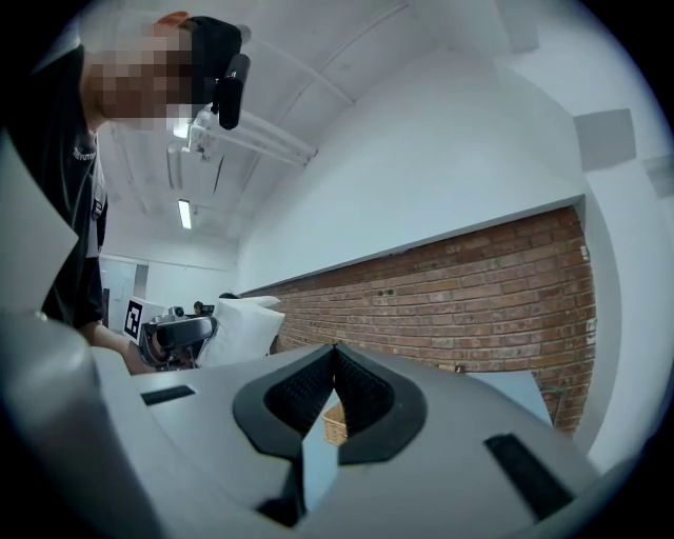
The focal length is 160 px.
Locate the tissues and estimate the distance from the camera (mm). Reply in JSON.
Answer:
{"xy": [244, 325], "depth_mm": 161}

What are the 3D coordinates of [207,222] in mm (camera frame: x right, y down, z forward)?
(-3289, -1168, 3320)

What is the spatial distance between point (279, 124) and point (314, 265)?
1807mm

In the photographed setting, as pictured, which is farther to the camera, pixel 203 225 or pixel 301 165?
pixel 203 225

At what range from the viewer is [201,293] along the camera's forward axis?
3538mm

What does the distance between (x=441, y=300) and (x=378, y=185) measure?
0.773 m

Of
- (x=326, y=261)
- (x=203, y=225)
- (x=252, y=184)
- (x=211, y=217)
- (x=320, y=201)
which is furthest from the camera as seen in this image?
(x=203, y=225)

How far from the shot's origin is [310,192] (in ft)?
5.107

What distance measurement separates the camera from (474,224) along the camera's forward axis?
1.782ft

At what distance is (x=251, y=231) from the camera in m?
3.374

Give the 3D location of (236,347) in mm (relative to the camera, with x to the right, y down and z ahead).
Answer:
(-118, 94, 158)

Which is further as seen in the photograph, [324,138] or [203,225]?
[203,225]

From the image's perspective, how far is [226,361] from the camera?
0.499 ft

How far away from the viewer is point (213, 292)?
147.81 inches

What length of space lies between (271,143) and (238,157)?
884 mm

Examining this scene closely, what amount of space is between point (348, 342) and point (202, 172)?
10.608 ft

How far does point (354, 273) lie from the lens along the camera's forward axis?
116.9 cm

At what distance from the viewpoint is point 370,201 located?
97.1 centimetres
